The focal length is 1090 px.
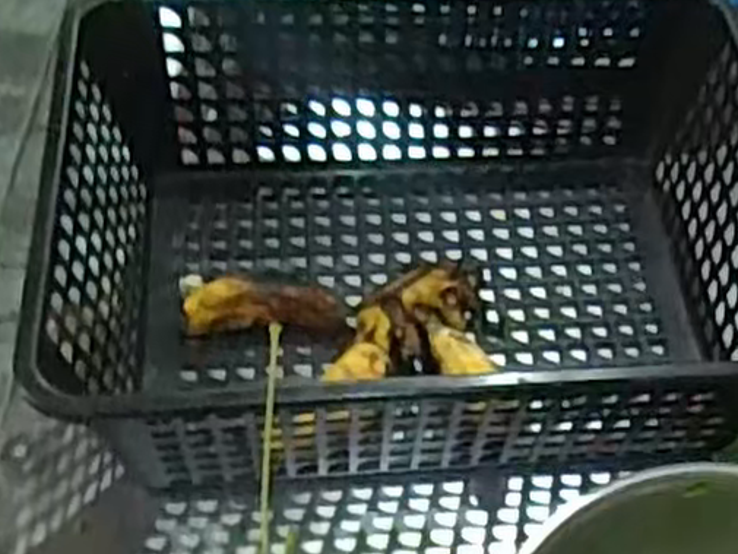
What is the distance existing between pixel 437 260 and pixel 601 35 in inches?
6.95

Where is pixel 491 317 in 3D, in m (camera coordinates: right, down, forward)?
(0.070, 0.023, 0.609)

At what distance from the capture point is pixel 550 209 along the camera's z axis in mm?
662

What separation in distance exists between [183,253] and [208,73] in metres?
0.102

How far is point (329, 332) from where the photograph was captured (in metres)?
0.594

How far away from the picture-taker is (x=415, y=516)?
0.529m

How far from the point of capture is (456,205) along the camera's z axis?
2.178 ft

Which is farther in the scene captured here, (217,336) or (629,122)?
(629,122)

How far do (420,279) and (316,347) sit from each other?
0.068m

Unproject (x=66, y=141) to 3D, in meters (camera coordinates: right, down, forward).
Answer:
(-0.142, -0.064, 0.530)

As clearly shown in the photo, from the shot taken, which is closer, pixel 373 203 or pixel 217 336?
pixel 217 336

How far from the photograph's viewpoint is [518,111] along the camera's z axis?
677 mm

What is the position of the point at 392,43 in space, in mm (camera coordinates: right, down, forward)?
(15, -139, 657)

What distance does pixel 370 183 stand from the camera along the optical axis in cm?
67.2

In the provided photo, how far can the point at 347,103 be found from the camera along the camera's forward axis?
26.05 inches

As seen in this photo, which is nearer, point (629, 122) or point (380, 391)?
point (380, 391)

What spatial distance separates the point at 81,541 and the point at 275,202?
0.773ft

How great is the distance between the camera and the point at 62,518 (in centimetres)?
52.4

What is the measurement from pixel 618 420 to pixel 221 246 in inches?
9.91

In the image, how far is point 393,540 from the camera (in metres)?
0.519

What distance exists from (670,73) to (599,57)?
44 mm
